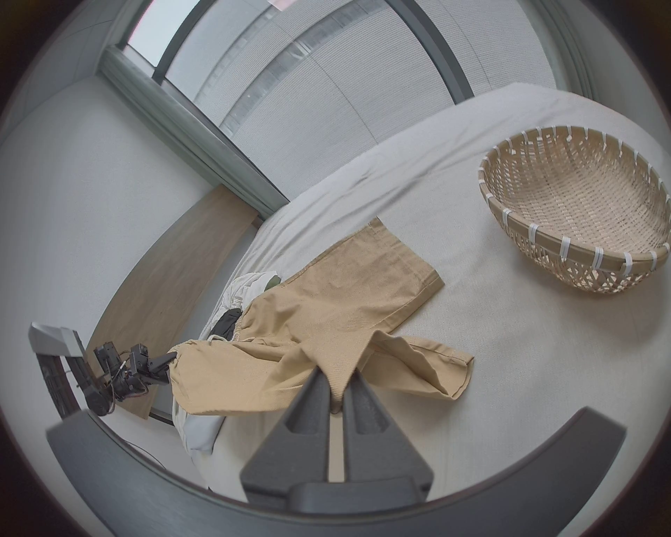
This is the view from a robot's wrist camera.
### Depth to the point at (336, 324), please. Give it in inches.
10

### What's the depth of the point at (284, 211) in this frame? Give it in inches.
45

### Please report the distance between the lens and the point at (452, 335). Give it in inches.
7

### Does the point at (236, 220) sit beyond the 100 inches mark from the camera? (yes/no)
No.

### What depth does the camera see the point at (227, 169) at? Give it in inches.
42

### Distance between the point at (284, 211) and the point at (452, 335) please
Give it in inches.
46

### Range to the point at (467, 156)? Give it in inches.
13

